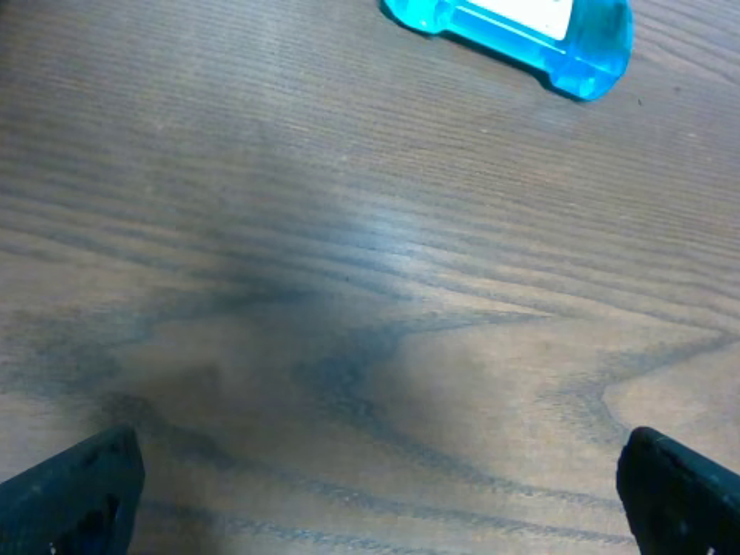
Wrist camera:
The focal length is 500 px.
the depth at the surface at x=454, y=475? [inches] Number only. 7.3
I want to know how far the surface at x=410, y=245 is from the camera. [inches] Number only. 8.5
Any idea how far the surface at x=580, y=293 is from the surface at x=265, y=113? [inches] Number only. 6.5
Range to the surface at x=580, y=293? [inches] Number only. 9.1
